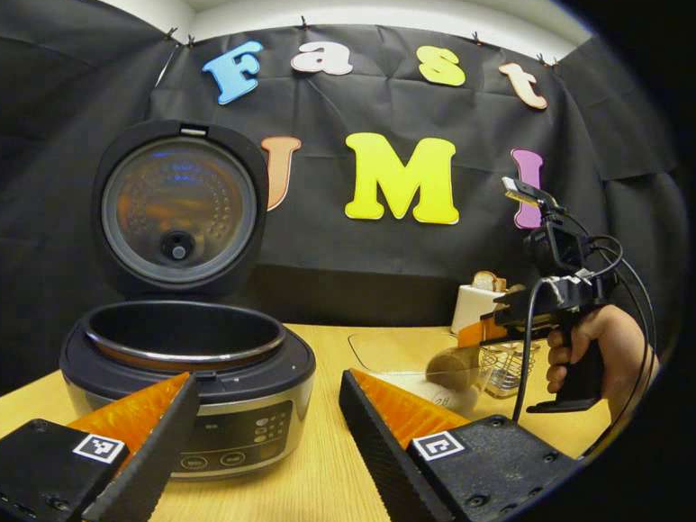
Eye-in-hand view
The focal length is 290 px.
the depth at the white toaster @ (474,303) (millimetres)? About 647 millimetres from the camera.
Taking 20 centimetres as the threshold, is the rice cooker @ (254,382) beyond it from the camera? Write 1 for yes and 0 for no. 0
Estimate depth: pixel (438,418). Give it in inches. Depth: 3.8 inches.
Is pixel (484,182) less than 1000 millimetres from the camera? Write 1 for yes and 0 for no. 1
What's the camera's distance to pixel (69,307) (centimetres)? It's roughly 49.9 centimetres from the lens.
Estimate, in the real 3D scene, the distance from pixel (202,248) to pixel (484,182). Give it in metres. Approximately 0.754 metres.
